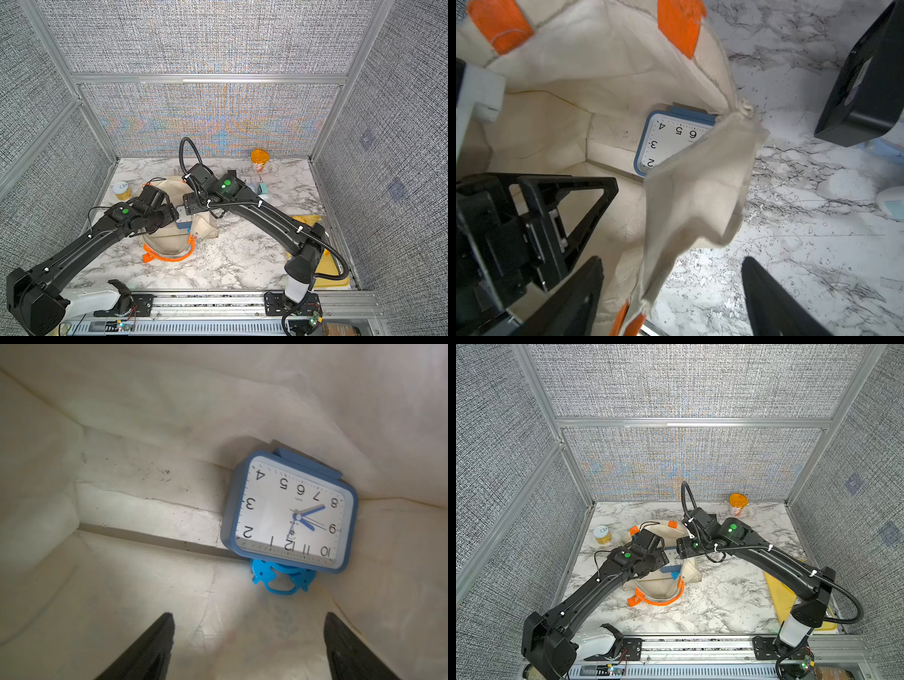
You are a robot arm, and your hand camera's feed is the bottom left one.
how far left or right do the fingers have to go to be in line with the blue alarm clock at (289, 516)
Right: 4.7 cm.
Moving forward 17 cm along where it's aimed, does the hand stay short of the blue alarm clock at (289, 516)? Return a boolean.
False
